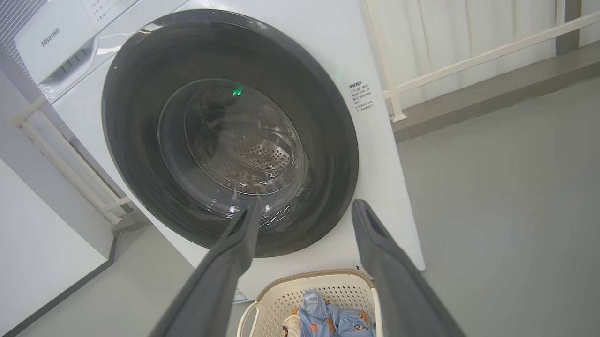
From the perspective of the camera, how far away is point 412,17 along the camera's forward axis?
1055 millimetres

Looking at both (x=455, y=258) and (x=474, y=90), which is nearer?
(x=455, y=258)

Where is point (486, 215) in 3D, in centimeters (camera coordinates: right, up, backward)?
(53.3, -8.5, -63.8)

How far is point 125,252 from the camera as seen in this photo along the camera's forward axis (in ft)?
5.029

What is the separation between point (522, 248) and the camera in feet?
1.715

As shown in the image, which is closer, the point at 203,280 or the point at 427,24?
the point at 203,280

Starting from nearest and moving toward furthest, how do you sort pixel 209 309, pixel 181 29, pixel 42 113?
pixel 209 309
pixel 181 29
pixel 42 113

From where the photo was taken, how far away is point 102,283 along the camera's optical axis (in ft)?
4.323

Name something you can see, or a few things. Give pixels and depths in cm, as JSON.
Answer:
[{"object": "door", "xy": [136, 117], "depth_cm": 41.4}, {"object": "basket", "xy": [290, 293], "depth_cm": 58.8}]

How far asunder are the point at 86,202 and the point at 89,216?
0.167m

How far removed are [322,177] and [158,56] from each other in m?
0.323

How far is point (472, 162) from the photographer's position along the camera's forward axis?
840 millimetres

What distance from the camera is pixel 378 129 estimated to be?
1.296 feet

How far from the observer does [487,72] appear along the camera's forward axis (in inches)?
46.68

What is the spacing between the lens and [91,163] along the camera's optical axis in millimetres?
1619

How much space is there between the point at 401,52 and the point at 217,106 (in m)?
1.099

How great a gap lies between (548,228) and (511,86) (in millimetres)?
839

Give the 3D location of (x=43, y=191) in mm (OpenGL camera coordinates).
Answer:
(-1481, -36, -1286)
